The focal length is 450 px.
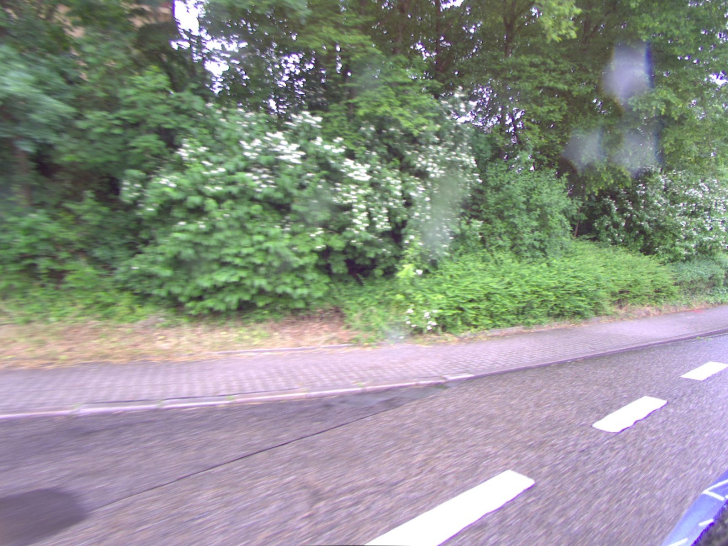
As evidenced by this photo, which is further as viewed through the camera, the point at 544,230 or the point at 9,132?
the point at 544,230

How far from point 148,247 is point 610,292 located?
1035 centimetres

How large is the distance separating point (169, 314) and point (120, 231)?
186cm

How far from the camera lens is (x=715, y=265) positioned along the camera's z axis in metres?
14.8

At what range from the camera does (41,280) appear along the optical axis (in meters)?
7.24

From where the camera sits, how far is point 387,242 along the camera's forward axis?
28.1 ft

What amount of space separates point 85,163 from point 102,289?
8.01 feet

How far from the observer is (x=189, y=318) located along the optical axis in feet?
25.2

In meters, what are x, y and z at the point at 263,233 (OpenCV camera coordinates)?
(-1.63, -0.61, 7.27)

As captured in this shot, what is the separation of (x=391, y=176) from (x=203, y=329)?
427 centimetres

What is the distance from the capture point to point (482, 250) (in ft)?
34.1

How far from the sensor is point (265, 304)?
8.03 meters

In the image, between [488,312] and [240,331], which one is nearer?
[240,331]

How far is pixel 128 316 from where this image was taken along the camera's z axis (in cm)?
739

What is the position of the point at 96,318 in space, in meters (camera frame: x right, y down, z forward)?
(-4.32, 0.71, 7.21)

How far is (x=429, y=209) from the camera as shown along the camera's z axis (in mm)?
8799

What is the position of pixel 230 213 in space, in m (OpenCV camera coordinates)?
(-2.12, -0.90, 7.06)

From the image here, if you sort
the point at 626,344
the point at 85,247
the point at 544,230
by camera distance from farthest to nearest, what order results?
the point at 544,230 → the point at 626,344 → the point at 85,247

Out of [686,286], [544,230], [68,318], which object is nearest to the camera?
[68,318]

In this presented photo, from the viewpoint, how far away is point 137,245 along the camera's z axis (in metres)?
7.69

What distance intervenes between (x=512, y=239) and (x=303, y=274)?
213 inches

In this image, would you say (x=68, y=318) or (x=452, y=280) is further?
(x=452, y=280)

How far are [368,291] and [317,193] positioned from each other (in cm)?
207
